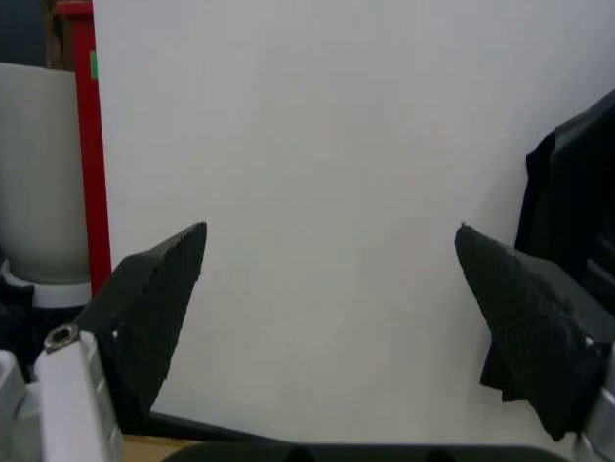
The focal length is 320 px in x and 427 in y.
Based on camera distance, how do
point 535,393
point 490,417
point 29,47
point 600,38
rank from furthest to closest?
1. point 29,47
2. point 490,417
3. point 600,38
4. point 535,393

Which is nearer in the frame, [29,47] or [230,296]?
[230,296]

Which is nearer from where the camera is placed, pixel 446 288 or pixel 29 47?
pixel 446 288

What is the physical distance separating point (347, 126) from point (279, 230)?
14.6cm

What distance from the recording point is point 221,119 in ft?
1.46

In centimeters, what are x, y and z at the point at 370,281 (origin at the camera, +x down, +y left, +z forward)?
(5.6, -9.4, 47.0)

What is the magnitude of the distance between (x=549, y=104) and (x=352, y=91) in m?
0.24

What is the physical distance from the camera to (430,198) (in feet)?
1.43

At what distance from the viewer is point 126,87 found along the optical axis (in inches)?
17.71

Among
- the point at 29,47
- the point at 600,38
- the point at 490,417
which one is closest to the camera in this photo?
the point at 600,38

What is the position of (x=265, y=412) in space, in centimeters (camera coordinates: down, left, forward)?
(23.2, 7.2, 53.7)

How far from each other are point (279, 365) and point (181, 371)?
0.572 ft

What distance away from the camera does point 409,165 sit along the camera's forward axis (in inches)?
16.99

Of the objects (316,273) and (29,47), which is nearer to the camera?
(316,273)

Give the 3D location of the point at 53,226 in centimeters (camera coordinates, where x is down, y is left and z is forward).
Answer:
(-0.8, 58.0, 71.1)

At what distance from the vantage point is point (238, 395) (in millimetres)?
536

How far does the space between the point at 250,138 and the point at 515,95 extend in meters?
0.35

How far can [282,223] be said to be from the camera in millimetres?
467

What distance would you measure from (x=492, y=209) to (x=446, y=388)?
0.710 feet

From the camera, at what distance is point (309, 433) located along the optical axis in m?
0.54

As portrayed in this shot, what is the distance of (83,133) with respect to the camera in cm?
61.9

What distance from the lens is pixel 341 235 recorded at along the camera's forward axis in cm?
46.1

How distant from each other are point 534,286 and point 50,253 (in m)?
0.93
